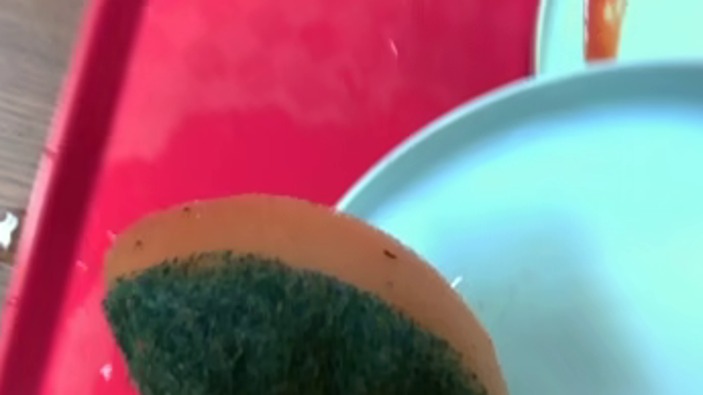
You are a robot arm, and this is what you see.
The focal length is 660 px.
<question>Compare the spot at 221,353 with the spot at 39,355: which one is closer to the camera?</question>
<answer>the spot at 221,353</answer>
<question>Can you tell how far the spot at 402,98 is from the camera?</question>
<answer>22.8 centimeters</answer>
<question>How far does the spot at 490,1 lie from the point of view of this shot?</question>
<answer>23.8 centimeters</answer>
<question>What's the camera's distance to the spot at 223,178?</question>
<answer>21.0 centimeters</answer>
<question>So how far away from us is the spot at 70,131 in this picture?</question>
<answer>20.0 centimeters</answer>
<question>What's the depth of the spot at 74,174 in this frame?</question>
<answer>19.9 centimeters</answer>
